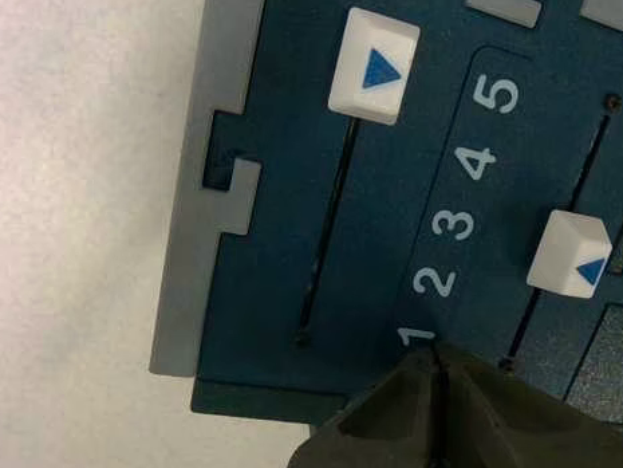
<question>Camera-wise, the spot at pixel (173, 168) or the spot at pixel (373, 433), which is closer? Reply in plain English.</question>
<answer>the spot at pixel (373, 433)</answer>
<question>quick q: the spot at pixel (596, 335) farther from cam than the spot at pixel (578, 134)? True or false?</question>
<answer>true</answer>
<question>Please determine whether the spot at pixel (413, 243) is closer to the camera than the spot at pixel (394, 51). True or false?</question>
<answer>false</answer>
<question>Estimate depth: the spot at pixel (441, 447). Reply in plain English.</question>
<answer>The camera is 12.4 cm from the spot at pixel (441, 447).</answer>
<question>If I drew a straight line from the spot at pixel (578, 134) to the spot at pixel (394, 51), how long would it be? Reply in plain English.</question>
<answer>Around 5.3 cm, point to point.</answer>
<question>Please estimate how far the spot at pixel (596, 335) lies from the spot at pixel (373, 433). Reply in plain English.</question>
<answer>Looks like 9.1 cm.</answer>
